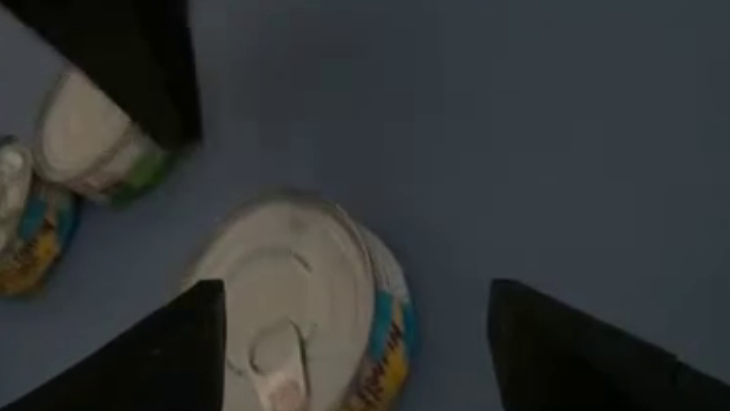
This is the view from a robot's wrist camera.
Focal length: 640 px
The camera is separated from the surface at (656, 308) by 18.5 centimeters.
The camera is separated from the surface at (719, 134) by 19.4 centimeters.
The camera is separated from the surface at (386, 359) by 19.2 centimeters.
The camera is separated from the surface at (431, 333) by 21.2 centimeters.
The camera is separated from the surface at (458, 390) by 20.1 centimeters.
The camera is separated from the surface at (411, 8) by 26.6 centimeters.
